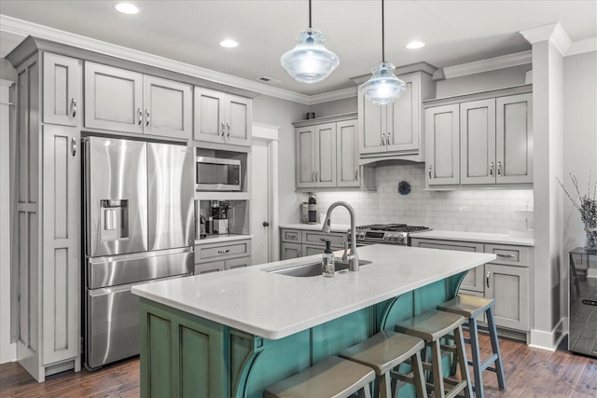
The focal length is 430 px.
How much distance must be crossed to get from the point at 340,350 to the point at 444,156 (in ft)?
9.87

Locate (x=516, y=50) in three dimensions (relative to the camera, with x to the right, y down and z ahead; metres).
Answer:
(2.14, -1.46, 4.24)

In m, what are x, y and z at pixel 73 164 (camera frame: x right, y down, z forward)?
(-1.73, -0.27, 3.31)

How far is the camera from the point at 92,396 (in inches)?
115

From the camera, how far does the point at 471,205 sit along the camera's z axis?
15.5 feet

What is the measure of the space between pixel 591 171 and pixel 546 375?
1965 millimetres

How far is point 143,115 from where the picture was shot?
12.2 ft

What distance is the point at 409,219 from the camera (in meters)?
5.23

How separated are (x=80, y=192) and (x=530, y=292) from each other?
387cm

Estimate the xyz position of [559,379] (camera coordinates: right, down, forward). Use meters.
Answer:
(1.89, 1.31, 3.13)

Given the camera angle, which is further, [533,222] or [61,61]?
[533,222]

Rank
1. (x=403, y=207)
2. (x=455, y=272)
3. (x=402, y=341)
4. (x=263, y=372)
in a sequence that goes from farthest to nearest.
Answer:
(x=403, y=207), (x=455, y=272), (x=402, y=341), (x=263, y=372)

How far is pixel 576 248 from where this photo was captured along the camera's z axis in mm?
3883

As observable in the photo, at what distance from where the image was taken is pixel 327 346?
206 centimetres

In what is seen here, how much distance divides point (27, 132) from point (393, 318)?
9.96 ft

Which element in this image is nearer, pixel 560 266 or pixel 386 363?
pixel 386 363

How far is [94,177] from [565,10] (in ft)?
12.7

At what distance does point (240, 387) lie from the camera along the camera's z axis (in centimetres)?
167

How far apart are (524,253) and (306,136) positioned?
10.2 ft

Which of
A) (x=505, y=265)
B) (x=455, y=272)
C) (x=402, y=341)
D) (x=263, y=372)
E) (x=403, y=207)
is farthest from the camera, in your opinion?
(x=403, y=207)

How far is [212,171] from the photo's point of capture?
4355 mm

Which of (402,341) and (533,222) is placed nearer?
(402,341)

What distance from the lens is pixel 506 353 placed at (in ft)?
11.9
